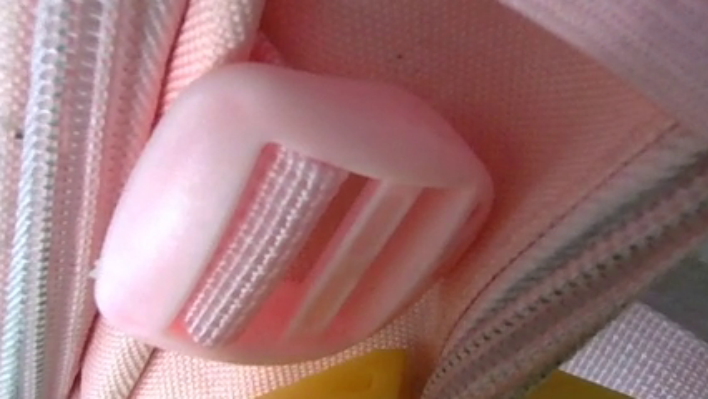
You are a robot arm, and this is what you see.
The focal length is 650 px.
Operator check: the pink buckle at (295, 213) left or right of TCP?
left
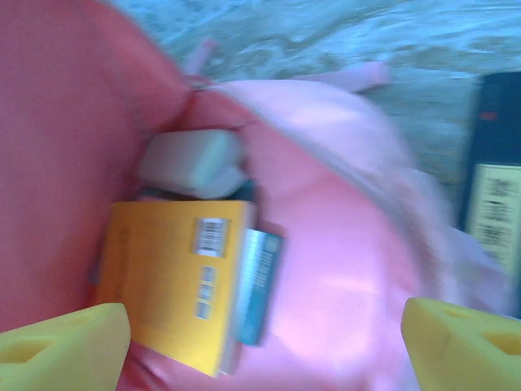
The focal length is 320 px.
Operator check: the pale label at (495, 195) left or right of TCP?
right
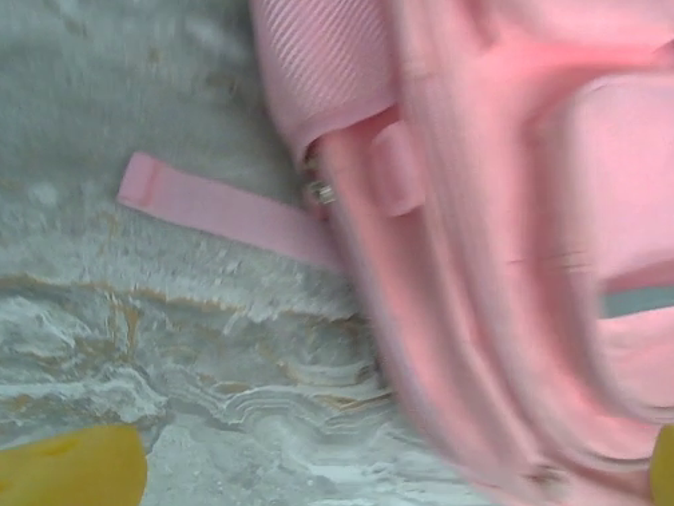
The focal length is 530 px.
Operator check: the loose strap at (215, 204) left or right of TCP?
left
